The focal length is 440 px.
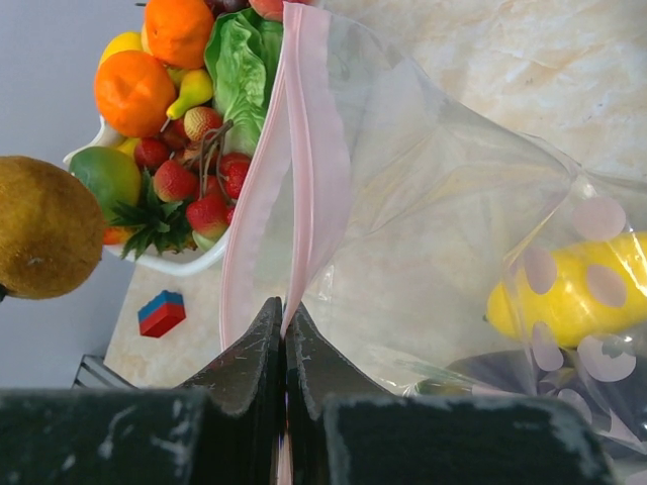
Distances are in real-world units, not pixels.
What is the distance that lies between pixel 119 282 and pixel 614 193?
2.346ft

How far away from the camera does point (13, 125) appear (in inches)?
23.56

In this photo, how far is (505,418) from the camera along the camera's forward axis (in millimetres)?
33

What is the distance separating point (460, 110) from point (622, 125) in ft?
0.441

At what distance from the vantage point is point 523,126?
40.1cm

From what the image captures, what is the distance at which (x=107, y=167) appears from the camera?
15.69 inches

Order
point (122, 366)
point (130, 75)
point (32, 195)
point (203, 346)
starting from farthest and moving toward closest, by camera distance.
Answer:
1. point (122, 366)
2. point (203, 346)
3. point (130, 75)
4. point (32, 195)

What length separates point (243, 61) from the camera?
0.375 metres

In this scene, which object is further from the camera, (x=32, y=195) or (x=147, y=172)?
(x=147, y=172)

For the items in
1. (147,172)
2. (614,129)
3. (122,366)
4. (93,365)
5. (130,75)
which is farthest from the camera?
(93,365)

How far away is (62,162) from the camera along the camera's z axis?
0.652m

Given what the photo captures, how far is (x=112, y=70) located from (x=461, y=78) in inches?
13.55

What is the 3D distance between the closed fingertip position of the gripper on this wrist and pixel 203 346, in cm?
44.9

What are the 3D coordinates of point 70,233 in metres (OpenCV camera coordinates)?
(-0.092, -0.003, 0.153)

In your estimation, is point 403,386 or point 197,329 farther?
point 197,329

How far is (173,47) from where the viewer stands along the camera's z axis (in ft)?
1.319

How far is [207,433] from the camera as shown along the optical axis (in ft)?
0.116

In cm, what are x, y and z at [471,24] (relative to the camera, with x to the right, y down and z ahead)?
(15.4, -22.7, 46.5)

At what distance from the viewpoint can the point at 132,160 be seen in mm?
448

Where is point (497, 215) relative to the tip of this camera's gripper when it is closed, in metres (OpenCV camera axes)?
(0.162, -0.044, 0.236)

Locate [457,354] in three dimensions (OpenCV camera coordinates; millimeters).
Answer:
(111, 93, 370)

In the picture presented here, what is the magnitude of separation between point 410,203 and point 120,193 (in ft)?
0.910

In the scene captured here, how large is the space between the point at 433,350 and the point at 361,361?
69 millimetres

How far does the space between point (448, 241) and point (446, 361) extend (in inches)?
4.16

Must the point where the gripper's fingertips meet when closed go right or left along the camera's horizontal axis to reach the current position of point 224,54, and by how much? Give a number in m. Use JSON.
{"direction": "left", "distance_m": 0.079}

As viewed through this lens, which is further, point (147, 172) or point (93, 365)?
point (93, 365)

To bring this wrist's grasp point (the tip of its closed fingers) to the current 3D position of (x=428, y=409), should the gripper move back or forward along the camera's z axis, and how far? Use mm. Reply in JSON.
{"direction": "back", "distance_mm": 115}
